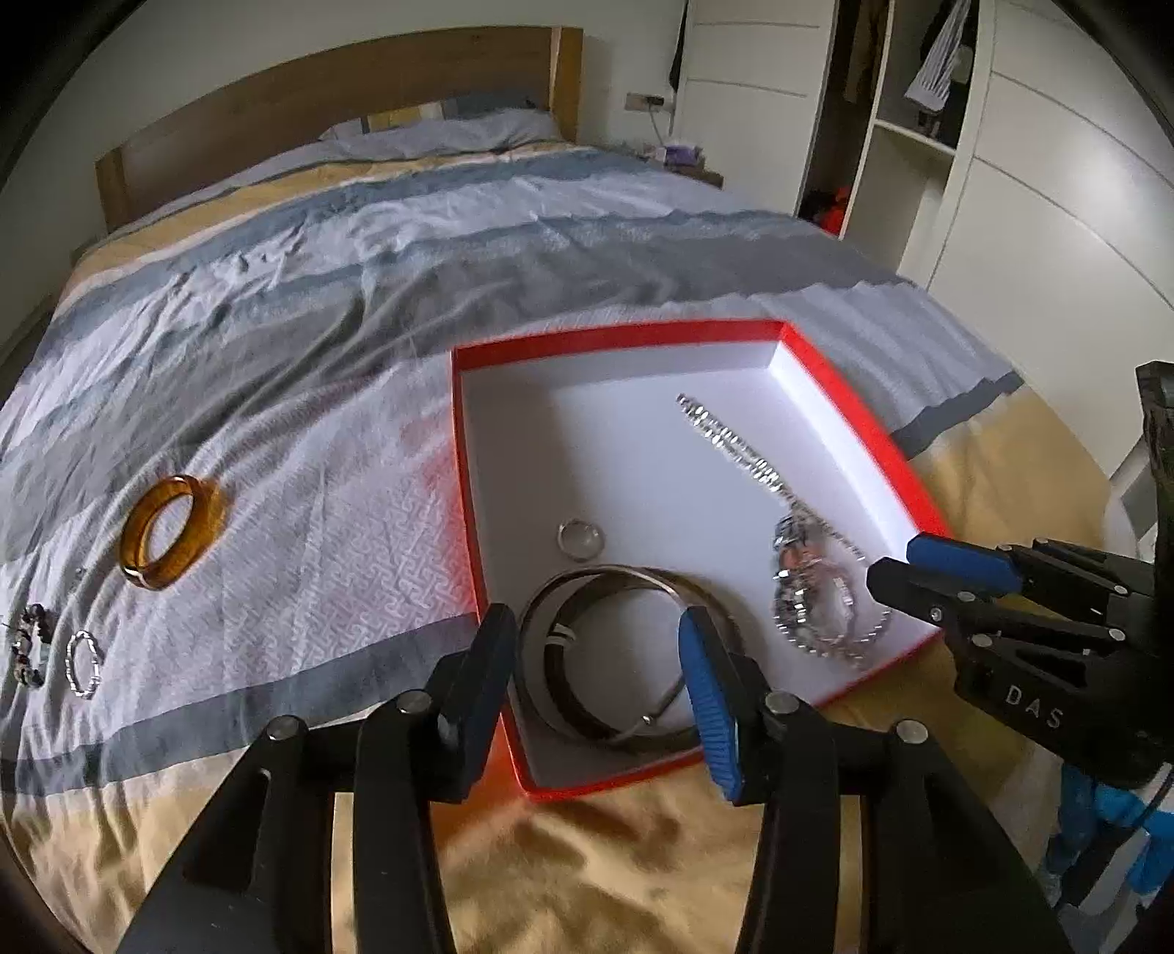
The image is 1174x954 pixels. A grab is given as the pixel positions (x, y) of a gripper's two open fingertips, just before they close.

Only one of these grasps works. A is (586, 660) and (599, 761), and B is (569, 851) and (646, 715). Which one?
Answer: B

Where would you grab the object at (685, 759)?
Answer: [[591, 834], [602, 740]]

